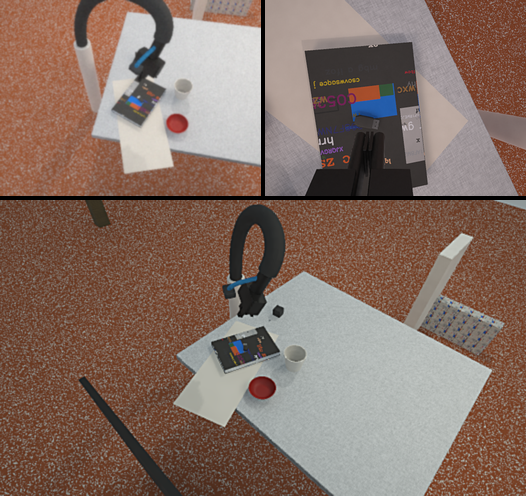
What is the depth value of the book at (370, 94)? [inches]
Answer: Relative to the camera, the book at (370, 94) sits at a depth of 11.0 inches.
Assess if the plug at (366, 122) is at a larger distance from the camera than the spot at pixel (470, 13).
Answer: no
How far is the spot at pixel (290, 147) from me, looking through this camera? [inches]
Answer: The camera sees the spot at pixel (290, 147) at a depth of 11.1 inches.
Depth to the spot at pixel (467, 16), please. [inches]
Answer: The camera is separated from the spot at pixel (467, 16) by 41.4 inches.
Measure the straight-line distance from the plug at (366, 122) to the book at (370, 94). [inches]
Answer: The plug at (366, 122) and the book at (370, 94) are 1.7 inches apart.
